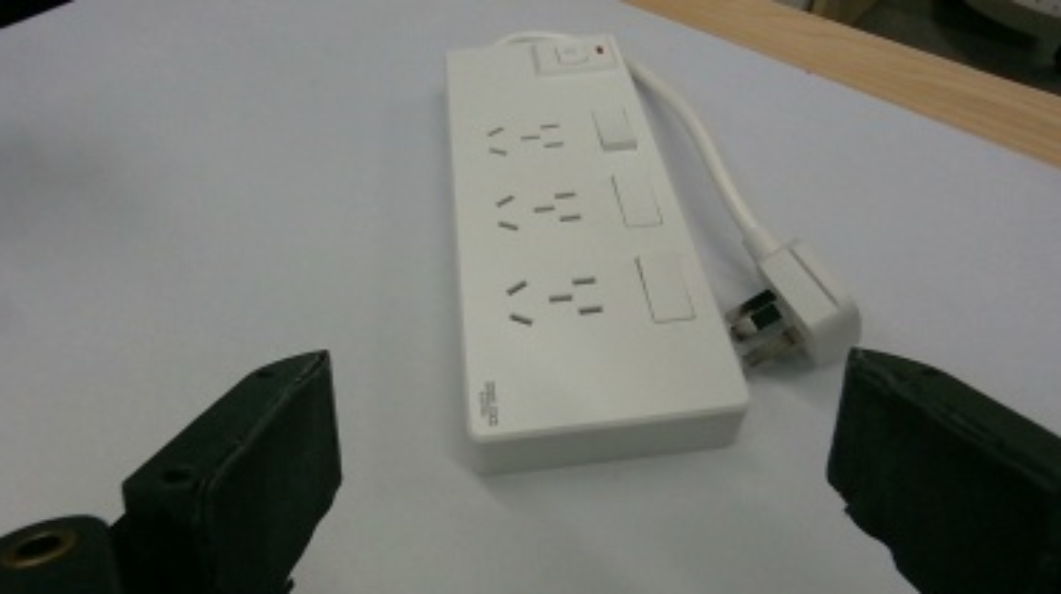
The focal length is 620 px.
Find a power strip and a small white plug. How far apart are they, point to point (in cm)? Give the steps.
Power strip: at (607, 379), depth ≈ 19.1 cm
Small white plug: at (803, 316), depth ≈ 19.6 cm
Offset in the image plane ≈ 6.6 cm
Depth offset = 19.6 − 19.1 = 0.5 cm
Straight-line distance = √(offset in the image plane² + depth offset²) = √(6.6² + 0.5²) = 6.6 cm
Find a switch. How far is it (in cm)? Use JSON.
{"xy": [661, 265], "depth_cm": 21.5}
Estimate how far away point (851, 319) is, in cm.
19.5
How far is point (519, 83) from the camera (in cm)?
28.4
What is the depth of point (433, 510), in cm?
19.5
